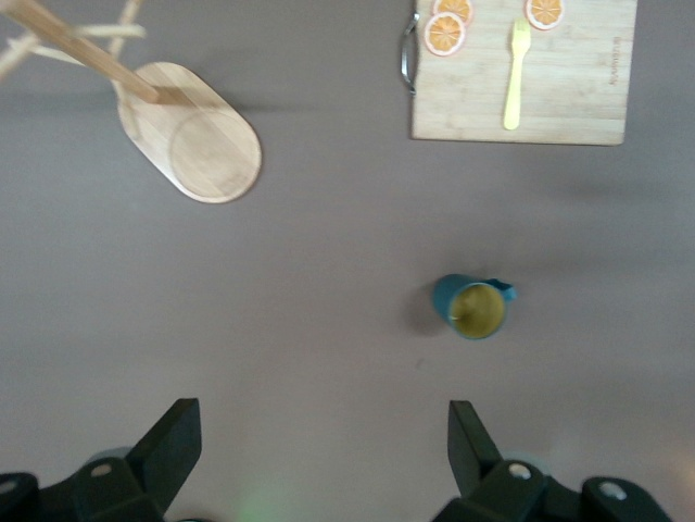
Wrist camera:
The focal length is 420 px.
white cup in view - no
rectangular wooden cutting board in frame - yes
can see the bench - no
